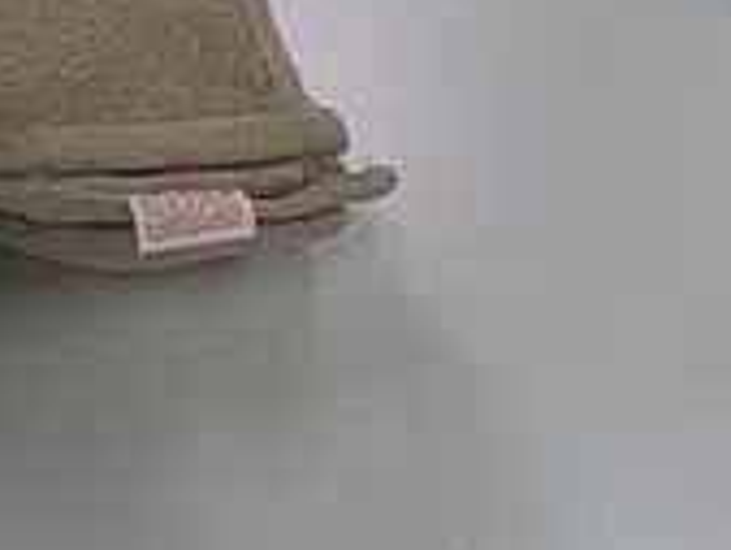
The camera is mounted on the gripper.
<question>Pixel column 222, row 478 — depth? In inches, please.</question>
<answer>Maybe 8.5 inches.</answer>
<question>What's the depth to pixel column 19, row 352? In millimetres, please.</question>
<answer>Somewhere near 215 millimetres.</answer>
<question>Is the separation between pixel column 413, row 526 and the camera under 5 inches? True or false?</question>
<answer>False</answer>
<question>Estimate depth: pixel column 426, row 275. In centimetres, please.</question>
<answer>The depth is 27.0 centimetres.</answer>
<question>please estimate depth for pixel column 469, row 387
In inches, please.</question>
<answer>10.0 inches from the camera.</answer>
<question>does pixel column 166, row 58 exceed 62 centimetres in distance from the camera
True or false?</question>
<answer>False</answer>
